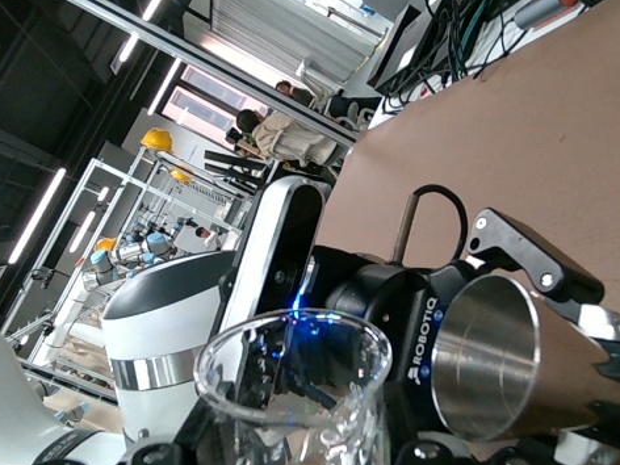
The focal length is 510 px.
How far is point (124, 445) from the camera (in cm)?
35.0
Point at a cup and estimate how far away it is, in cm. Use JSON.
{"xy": [290, 380], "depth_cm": 16.8}
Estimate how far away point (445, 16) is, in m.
1.029
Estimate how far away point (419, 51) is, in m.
1.065
